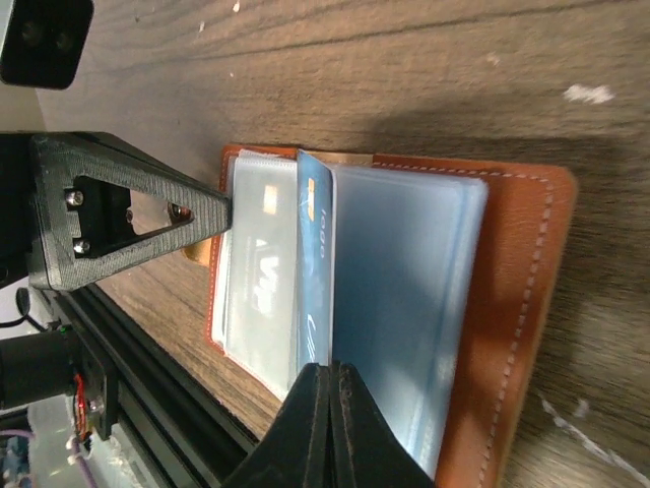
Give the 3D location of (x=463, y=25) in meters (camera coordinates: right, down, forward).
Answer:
(0.039, -0.061, 0.110)

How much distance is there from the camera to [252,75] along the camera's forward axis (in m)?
0.18

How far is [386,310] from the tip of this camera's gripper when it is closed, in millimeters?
27

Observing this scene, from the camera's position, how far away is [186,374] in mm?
244

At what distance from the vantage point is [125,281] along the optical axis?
308 millimetres

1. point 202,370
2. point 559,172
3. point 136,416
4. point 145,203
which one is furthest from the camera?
point 136,416

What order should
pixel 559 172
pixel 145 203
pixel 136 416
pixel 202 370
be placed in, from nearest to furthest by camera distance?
pixel 559 172 → pixel 202 370 → pixel 145 203 → pixel 136 416

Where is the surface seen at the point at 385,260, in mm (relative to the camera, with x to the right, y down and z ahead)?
(17, 5, 111)

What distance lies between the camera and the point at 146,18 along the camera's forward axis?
0.26 meters

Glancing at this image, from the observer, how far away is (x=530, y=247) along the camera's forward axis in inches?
3.48

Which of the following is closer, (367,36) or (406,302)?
(406,302)

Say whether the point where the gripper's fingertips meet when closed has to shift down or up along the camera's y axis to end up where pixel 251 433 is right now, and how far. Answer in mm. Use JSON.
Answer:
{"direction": "down", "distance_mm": 62}

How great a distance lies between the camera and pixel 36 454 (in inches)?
24.09

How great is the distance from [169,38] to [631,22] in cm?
23.1

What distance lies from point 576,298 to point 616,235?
17mm

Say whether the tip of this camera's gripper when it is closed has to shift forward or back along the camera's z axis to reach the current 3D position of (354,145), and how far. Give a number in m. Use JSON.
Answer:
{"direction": "forward", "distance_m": 0.044}

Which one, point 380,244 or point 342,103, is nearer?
point 380,244

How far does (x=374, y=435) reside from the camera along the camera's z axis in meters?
0.06

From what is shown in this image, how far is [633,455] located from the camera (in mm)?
88

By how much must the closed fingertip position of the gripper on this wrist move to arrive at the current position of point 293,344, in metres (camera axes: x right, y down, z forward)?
(-0.013, 0.003, 0.054)

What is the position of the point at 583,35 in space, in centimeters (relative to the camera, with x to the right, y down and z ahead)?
(6.0, -4.8, 9.0)

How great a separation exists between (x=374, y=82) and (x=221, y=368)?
0.526 ft

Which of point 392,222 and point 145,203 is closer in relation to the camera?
point 392,222

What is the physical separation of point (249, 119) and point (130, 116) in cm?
15.0

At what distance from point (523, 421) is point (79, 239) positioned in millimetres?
178

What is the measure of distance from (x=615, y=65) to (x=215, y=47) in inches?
6.88

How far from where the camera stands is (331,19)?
0.14 metres
